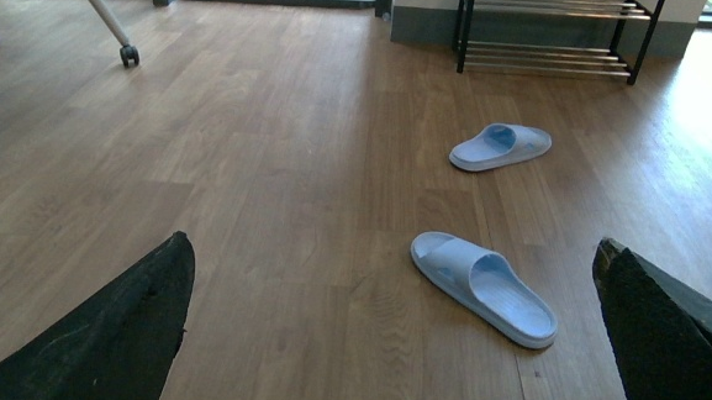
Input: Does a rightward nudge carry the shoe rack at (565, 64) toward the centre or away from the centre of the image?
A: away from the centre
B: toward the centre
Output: A
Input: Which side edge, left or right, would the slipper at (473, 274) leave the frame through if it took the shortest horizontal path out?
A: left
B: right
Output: B
